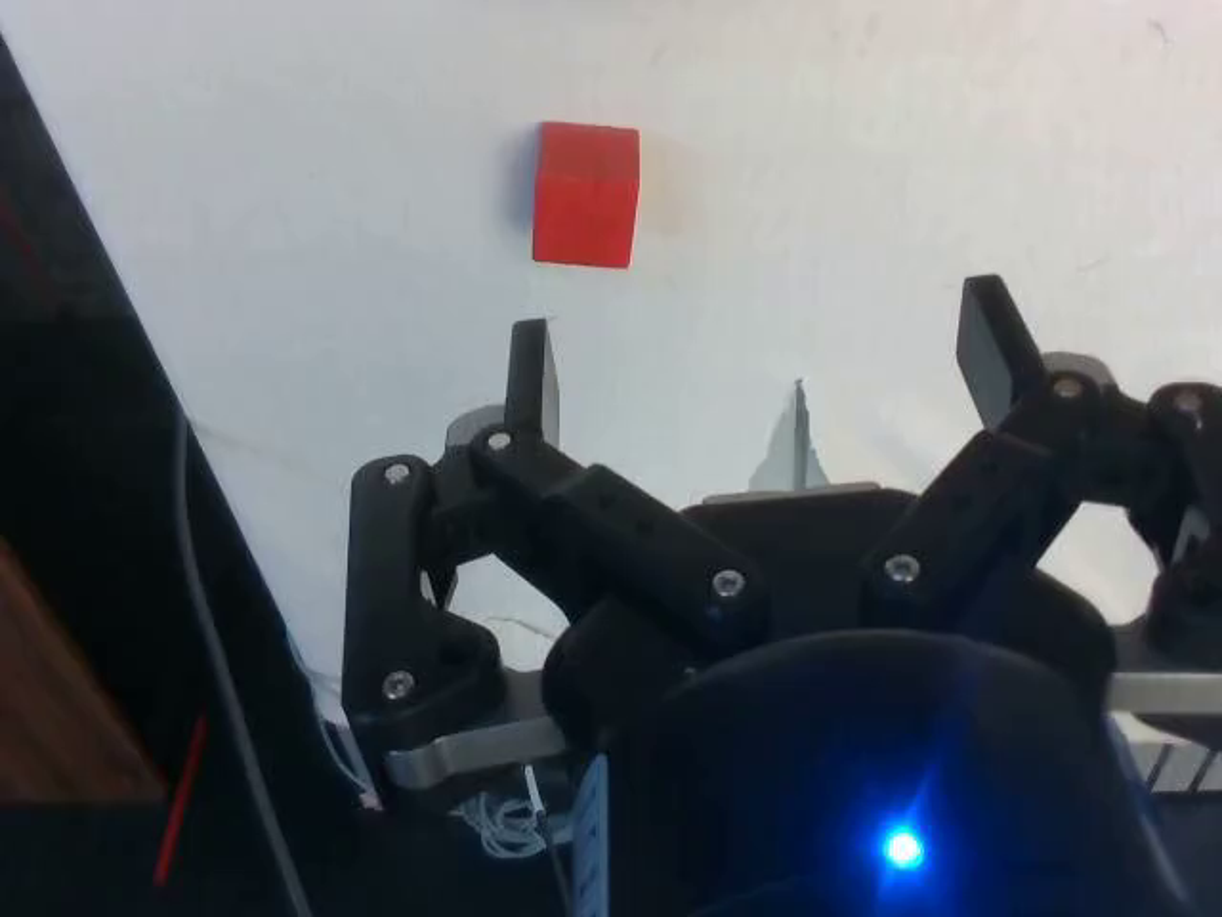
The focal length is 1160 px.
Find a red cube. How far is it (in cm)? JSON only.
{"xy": [583, 193], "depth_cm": 54.4}
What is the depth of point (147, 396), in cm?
152.0
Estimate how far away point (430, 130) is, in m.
0.579
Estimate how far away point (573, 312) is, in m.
0.658
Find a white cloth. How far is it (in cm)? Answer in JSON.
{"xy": [915, 153], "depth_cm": 58.4}
